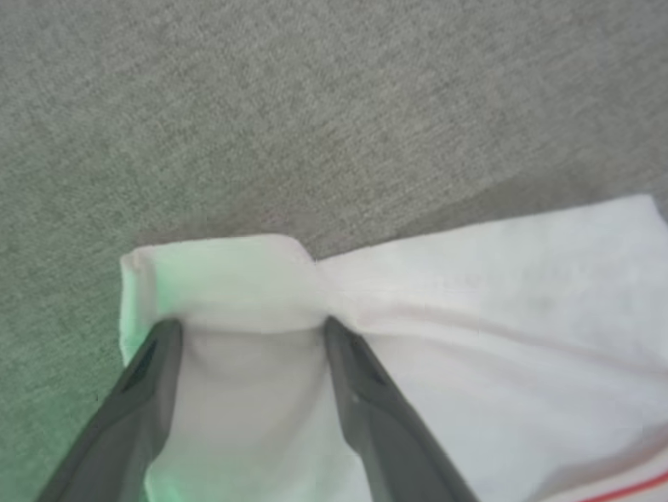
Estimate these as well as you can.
Q: how far is it point (61, 265) to the white sleeve located at (482, 305)
Use m. Just the number.
A: 0.111
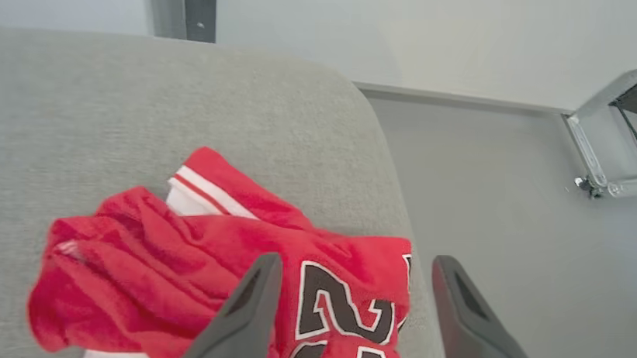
Q: how far is it the pale floor located at (531, 246) to the dark bracket located at (199, 5)
Use m. Just the number.
A: 0.722
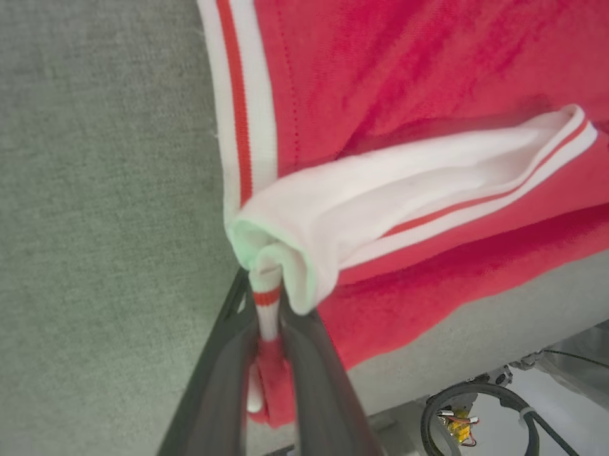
Q: how far is it point (36, 158) to point (184, 322)
Use m. Just the number.
A: 0.086
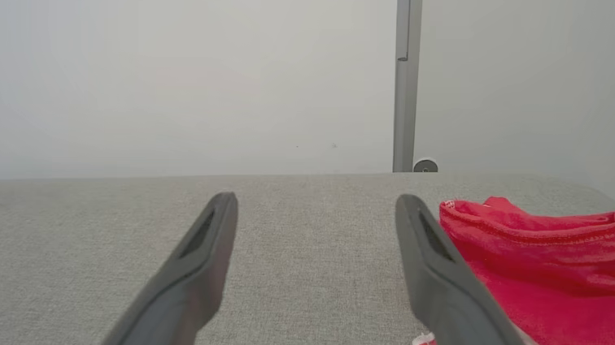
Q: how far is it point (583, 285) to the garment located at (573, 299)
Use m. Just the number.
A: 0.012
